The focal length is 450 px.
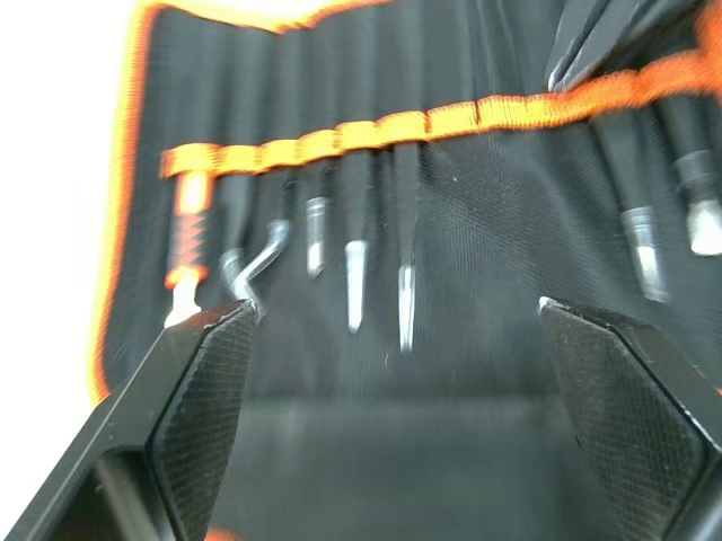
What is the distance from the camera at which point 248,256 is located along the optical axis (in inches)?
6.06

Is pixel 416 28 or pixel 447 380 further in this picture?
pixel 416 28

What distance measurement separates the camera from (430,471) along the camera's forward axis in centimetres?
11.5

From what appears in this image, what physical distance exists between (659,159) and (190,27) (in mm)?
193

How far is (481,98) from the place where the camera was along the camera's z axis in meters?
0.148

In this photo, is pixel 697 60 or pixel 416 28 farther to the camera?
pixel 416 28

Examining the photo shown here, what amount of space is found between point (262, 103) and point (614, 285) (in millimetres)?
139

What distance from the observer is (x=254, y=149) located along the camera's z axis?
0.167 m

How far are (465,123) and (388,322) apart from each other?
2.80 inches

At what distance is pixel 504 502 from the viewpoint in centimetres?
10.5

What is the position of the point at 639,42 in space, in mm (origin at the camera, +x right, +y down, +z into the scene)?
(85, -69, 132)

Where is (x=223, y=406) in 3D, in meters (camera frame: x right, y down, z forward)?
(-0.025, 0.025, 0.081)

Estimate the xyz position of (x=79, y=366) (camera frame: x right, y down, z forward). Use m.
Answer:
(-0.096, 0.034, 0.151)

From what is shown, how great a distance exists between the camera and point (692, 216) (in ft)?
0.386

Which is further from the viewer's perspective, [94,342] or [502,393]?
[94,342]

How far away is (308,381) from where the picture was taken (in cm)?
13.3

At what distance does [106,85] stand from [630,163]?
211mm

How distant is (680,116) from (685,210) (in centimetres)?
2.8

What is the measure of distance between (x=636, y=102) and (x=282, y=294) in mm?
123

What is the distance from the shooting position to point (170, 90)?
0.611ft

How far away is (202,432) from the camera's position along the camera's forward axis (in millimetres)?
71
